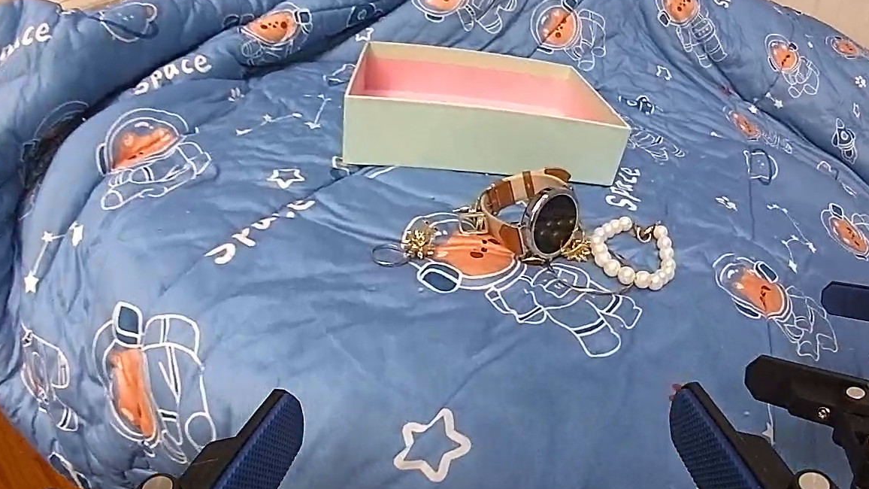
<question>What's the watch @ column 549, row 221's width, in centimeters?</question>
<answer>5.4 cm.</answer>
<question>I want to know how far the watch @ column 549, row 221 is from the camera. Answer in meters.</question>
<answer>0.251 m.</answer>
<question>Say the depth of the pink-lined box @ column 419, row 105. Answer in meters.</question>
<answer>0.283 m.</answer>
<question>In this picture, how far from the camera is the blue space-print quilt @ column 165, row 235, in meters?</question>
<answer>0.200 m.</answer>
